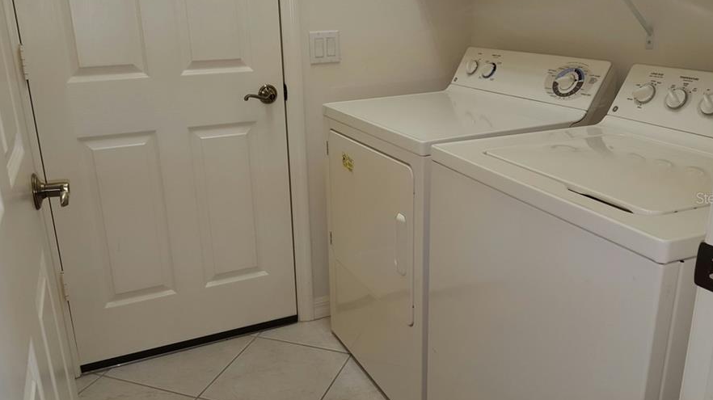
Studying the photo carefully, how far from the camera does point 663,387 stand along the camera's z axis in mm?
927

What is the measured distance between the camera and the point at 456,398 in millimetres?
1480

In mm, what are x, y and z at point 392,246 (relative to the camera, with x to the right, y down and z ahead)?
(102, 131, 1654)

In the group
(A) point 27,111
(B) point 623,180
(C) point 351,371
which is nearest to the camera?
(B) point 623,180

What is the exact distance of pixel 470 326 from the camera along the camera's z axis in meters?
1.36

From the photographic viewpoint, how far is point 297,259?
2310 millimetres

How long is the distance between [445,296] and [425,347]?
0.24 metres

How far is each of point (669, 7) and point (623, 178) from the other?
704 millimetres

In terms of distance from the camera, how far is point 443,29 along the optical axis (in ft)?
7.51

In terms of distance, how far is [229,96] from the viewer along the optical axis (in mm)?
2022

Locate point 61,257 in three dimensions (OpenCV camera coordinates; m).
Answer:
(-1.00, 0.19, 1.95)

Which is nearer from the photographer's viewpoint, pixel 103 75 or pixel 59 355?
pixel 59 355

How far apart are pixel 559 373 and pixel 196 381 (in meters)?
1.37

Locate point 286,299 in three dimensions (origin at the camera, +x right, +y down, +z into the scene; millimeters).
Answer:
(-283, 403, 2348)

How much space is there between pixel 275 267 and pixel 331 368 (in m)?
0.45

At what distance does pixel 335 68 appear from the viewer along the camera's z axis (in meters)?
2.15

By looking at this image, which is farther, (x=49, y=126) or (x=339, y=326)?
(x=339, y=326)

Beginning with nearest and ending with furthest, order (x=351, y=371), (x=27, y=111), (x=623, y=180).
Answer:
(x=623, y=180) < (x=27, y=111) < (x=351, y=371)

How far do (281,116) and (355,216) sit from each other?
0.51 metres

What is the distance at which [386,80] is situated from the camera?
7.39 ft

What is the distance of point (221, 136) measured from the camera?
206 cm

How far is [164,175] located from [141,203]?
0.12 metres
